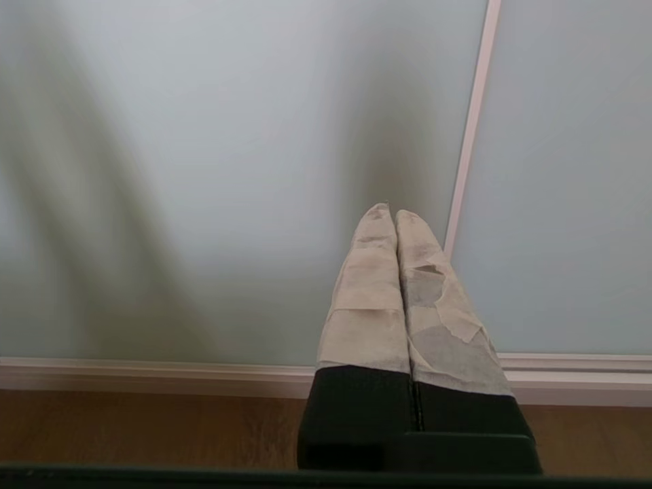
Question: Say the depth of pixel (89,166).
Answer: 0.575 m.

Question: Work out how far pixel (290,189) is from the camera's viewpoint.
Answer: 0.575 m.

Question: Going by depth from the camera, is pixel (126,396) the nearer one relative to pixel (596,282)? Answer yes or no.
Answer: No.

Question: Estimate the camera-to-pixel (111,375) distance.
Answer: 0.847 m.

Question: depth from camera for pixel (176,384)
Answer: 0.869 m.

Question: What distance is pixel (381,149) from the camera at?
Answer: 0.527 m.

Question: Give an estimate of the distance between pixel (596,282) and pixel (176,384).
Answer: 0.768 m.

